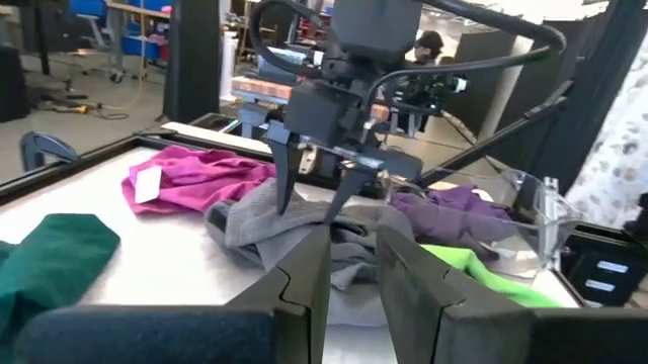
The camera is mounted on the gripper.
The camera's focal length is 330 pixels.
Query: Is the right half of the image free of the part of the lime green towel near (460, 257)?
Options: yes | no
Result: no
Query: If someone blew on the dark green towel near (53, 266) from the side facing the middle of the photo, which way would it drift in the image, left or right?
Options: left | right
Result: left
Query: If the lime green towel near (460, 257) were pushed directly away from the centre of the photo, which way would it move in the image, left or right?
Options: right | left
Result: right
